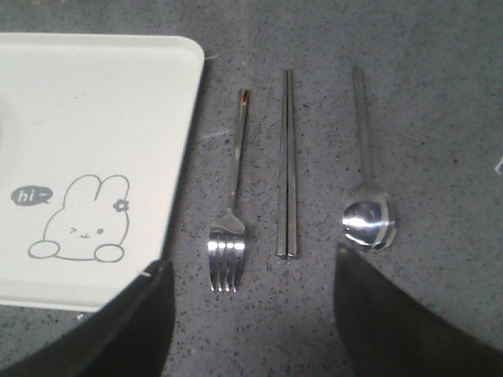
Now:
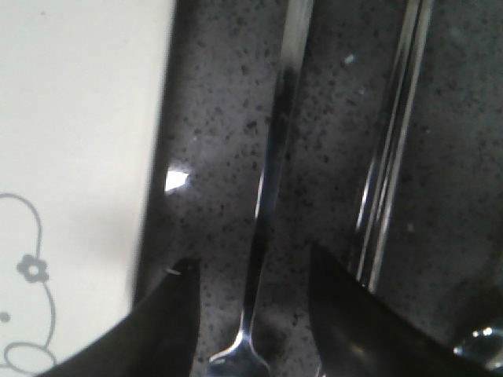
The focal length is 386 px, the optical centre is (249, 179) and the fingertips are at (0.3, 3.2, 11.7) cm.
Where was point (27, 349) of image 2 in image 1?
[109, 247]
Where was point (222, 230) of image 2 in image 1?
[217, 181]
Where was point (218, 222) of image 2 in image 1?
[214, 179]
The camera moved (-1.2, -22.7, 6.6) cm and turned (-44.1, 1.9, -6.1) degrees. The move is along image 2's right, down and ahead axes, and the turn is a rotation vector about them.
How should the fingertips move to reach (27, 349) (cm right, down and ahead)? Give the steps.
In image 1: (109, 247)
Lens distortion: small
Without the rotation = (109, 247) rotated by (44.1, -1.9, 6.1) degrees = (73, -106)
Disparity in y = -106 - 349 = -455 px
Pixels from centre = -106 - 179 = -285 px
Depth = (focal length * move down - pixels from centre * move ahead) / disparity = (386 * (-22.7) - (-285) * 6.6) / (-455) = (-8762.2 - (-1881)) / (-455) = -6881.2 / (-455) = 15.1 cm
Right of the camera = (x - centre x) * depth / focal length = (27 - 249) * 15.1 / 386 = -8.7 cm
Down from the camera = (y - centre y) * depth / focal length = (349 - 179) * 15.1 / 386 = 6.7 cm
From the fingertips = (right, down, depth) - fingertips = (-8.7, 6.7, 15.1) - (0.3, 3.2, 11.7) = (-9.0, 3.5, 3.4) cm
Would the fingertips close on that exact spot? no
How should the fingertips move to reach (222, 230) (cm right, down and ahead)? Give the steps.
In image 1: (217, 181)
Lens distortion: small
Without the rotation = (217, 181) rotated by (44.1, -1.9, 6.1) degrees = (209, -198)
Disparity in y = -198 - 230 = -428 px
Pixels from centre = -198 - 179 = -377 px
Depth = (focal length * move down - pixels from centre * move ahead) / disparity = (386 * (-22.7) - (-377) * 6.6) / (-428) = (-8762.2 - (-2488.2)) / (-428) = -6274 / (-428) = 14.7 cm
Right of the camera = (x - centre x) * depth / focal length = (222 - 249) * 14.7 / 386 = -1.0 cm
Down from the camera = (y - centre y) * depth / focal length = (230 - 179) * 14.7 / 386 = 1.9 cm
From the fingertips = (right, down, depth) - fingertips = (-1.0, 1.9, 14.7) - (0.3, 3.2, 11.7) = (-1.3, -1.3, 3.0) cm
Would the fingertips close on that exact spot? no
